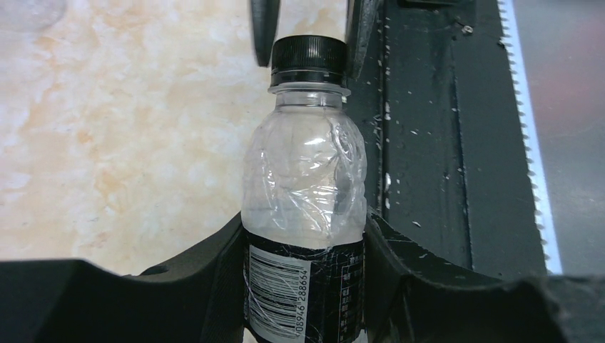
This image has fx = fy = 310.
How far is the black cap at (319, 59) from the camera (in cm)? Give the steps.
Physical size ≈ 2.7 cm
Edge pixels: (271, 61), (346, 59)
Size in pixels = √((346 − 271)² + (61 − 59)²) = 75 px
Depth = focal length × physical size ÷ size in pixels = 310 × 2.7 ÷ 75 = 11.2 cm
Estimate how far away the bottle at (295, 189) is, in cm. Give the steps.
Physical size ≈ 4.4 cm
Edge pixels: (243, 189), (364, 189)
Size in pixels = 364 − 243 = 121 px
Depth = focal length × physical size ÷ size in pixels = 310 × 4.4 ÷ 121 = 11.3 cm
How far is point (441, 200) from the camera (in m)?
0.239
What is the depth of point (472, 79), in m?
0.276
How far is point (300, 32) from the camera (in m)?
0.296
